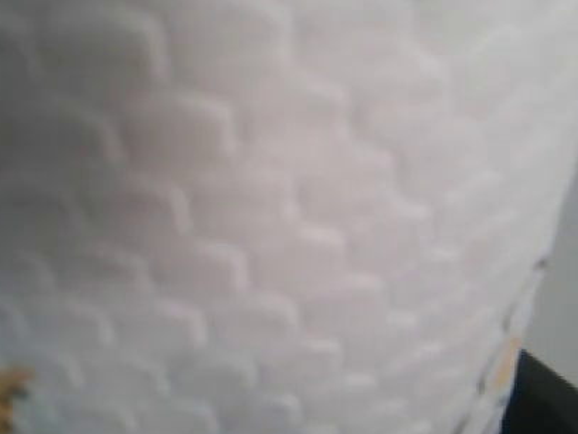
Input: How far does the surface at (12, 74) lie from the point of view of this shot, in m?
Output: Roughly 0.045 m from the viewpoint.
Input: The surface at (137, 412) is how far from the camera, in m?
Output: The camera is 0.060 m from the surface at (137, 412).
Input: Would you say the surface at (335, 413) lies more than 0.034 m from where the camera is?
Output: yes
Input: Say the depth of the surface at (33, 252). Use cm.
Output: Its depth is about 5.2 cm.
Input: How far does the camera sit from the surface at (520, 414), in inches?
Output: Approximately 3.4 in.
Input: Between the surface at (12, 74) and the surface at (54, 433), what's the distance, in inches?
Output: approx 1.3 in
